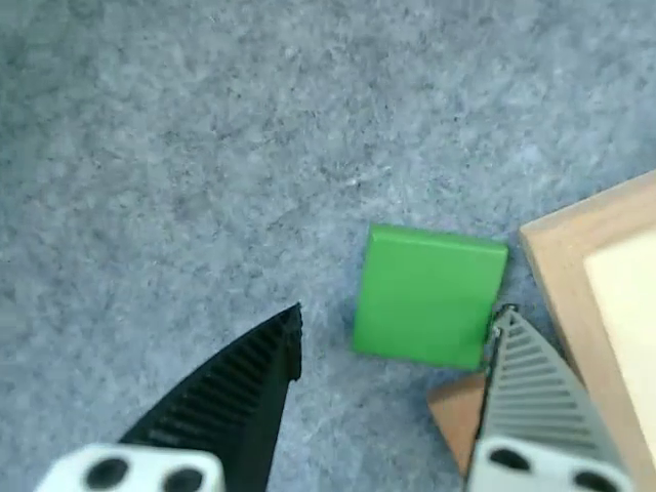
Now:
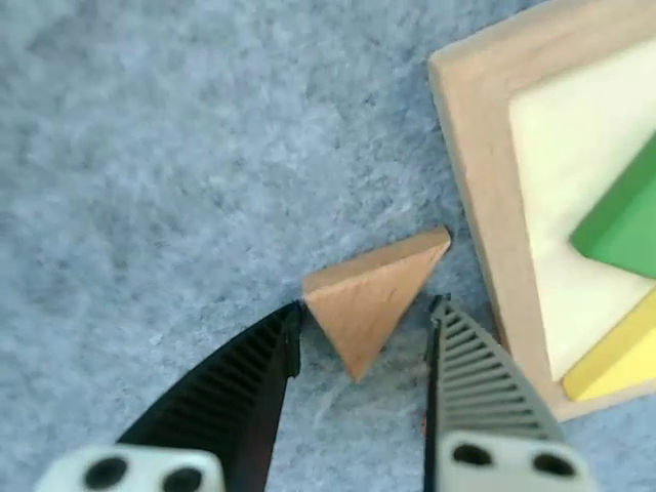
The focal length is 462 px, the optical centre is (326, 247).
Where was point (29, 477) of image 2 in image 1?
out of view
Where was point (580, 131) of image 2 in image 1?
[649, 280]
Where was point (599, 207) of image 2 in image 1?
out of view
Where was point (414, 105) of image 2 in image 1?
[509, 261]
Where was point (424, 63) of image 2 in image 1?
[516, 232]
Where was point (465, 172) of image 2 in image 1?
[555, 310]
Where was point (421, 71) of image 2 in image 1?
[513, 238]
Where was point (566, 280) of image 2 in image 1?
out of view
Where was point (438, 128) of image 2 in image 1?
[530, 278]
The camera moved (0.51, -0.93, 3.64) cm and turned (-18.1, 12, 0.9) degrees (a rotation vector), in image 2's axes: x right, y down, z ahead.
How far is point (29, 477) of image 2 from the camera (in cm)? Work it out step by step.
In image 1: out of view, so can't triangulate
Depth by eye ≈ 14.8 cm
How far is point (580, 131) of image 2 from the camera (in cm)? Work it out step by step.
In image 1: (649, 280)
Lens distortion: small
With the camera's turn undone = (649, 280) rotated by (18.1, -12, -0.9) degrees = (527, 132)
Parallax in x = 527 - 580 = -53 px
Pixels from centre = 527 - 326 = 201 px
Depth = (focal length · move right - pixels from centre · move ahead) / parallax = (462 · 0.51 - 201 · 3.64) / (-53) = (235.62 - 731.64) / (-53) = -496.02 / (-53) = 9.4 cm
